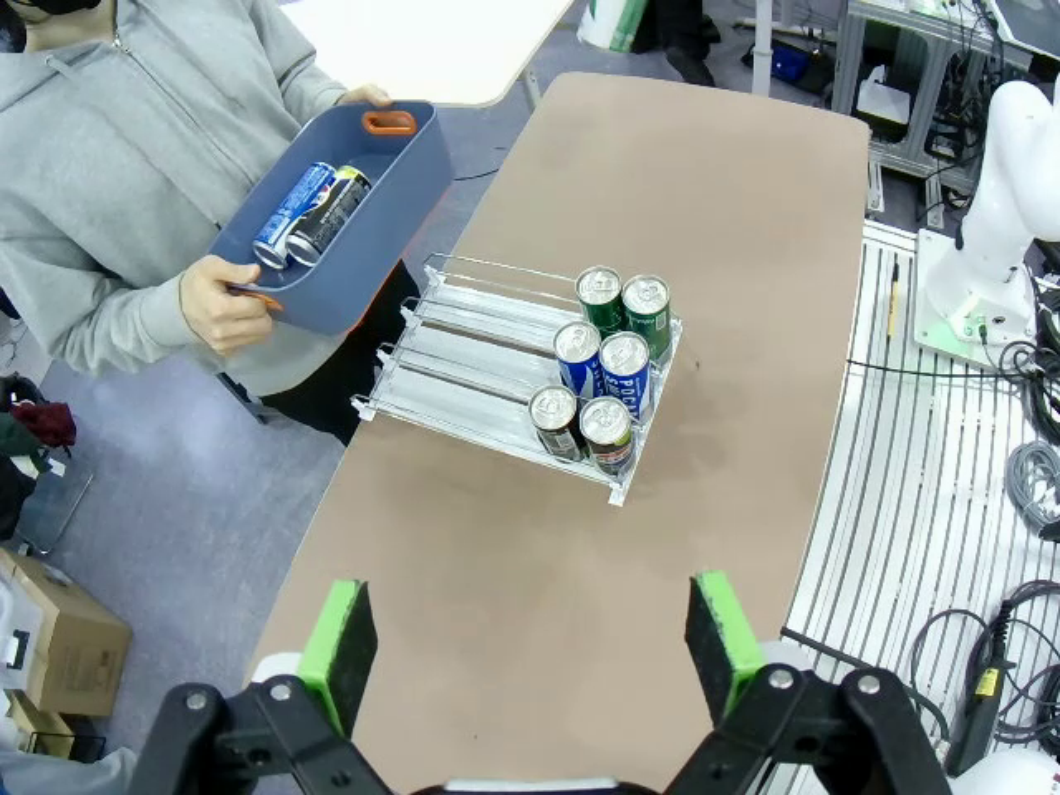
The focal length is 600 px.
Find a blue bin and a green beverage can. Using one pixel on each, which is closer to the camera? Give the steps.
Blue bin: pixel (403, 156), depth ≈ 56.7 cm
Green beverage can: pixel (598, 285), depth ≈ 64.5 cm
Depths: 56.7 < 64.5
Answer: blue bin
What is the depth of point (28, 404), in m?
1.80
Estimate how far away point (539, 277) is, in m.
0.84
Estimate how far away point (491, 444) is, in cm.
74.2
